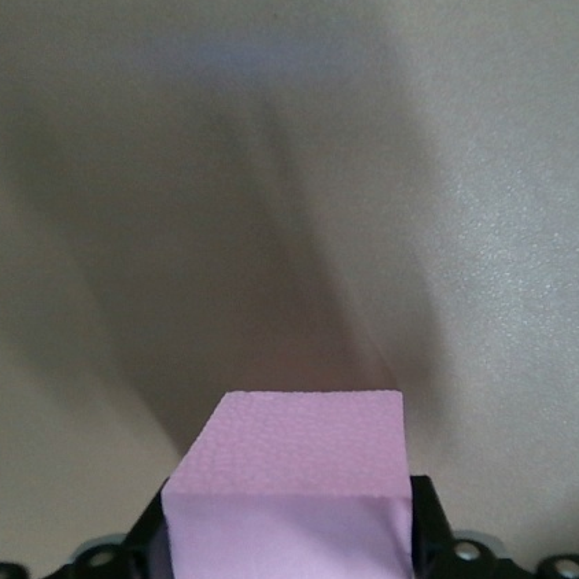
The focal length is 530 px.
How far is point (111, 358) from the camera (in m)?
0.177
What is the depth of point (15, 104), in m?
0.159
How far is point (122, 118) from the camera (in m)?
0.158
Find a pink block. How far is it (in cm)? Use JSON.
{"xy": [290, 506], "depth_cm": 12.0}
